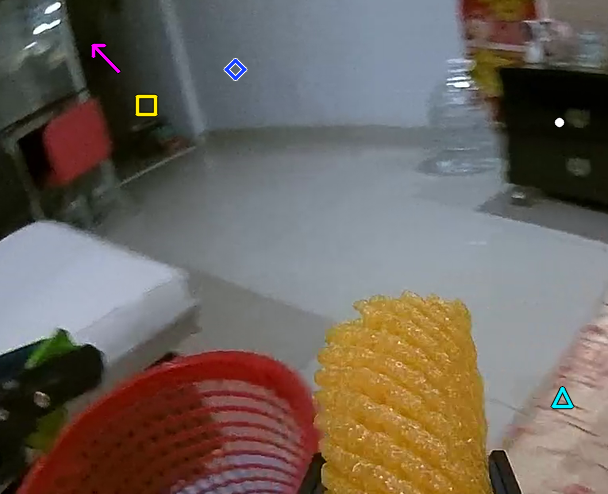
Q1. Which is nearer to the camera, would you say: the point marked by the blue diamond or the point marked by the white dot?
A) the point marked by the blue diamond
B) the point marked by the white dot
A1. B)

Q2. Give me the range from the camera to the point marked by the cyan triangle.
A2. 0.3 metres

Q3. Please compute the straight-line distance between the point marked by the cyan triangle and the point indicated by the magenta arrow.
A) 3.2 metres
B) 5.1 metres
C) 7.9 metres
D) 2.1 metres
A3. B)

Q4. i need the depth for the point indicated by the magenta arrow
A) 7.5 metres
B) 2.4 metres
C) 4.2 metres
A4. C)

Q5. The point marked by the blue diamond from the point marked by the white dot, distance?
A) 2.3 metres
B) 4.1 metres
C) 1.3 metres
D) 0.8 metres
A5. A)

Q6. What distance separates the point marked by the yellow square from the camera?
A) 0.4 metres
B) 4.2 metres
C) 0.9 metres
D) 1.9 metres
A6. B)

